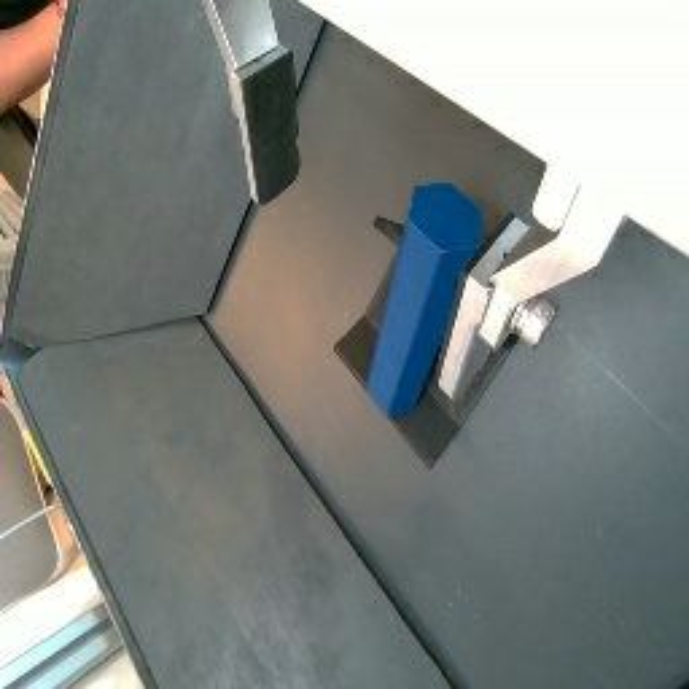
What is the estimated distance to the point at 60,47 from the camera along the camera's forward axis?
0.403 m

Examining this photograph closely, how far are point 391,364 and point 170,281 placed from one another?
0.304 m

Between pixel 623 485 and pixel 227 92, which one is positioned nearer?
pixel 623 485

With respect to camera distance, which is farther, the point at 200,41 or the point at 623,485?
the point at 200,41

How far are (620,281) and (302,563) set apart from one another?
33.6 centimetres

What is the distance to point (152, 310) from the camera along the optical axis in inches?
20.18

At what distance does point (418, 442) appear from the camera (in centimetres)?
35.8

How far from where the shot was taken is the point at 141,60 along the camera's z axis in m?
0.410

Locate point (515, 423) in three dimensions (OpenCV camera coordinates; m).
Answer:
(0.150, 0.050, 0.350)

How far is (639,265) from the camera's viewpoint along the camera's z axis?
0.984ft

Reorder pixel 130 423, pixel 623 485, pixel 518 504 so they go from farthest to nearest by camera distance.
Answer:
pixel 130 423 → pixel 518 504 → pixel 623 485

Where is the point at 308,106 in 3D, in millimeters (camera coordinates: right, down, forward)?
(-30, -185, 432)

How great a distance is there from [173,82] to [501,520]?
1.449ft

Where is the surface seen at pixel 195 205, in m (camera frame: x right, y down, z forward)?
(-0.158, -0.116, 0.468)

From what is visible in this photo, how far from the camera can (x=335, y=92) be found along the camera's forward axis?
41.6 cm

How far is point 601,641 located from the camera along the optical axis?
12.88 inches

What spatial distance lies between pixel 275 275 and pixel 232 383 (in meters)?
0.111

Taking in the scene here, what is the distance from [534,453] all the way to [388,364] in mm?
135

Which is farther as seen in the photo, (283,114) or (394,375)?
(394,375)

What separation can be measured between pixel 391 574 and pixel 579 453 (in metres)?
0.197

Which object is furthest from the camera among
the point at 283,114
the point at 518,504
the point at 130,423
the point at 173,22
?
the point at 130,423

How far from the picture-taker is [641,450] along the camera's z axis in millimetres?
306

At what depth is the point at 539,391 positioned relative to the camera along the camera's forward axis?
339 mm
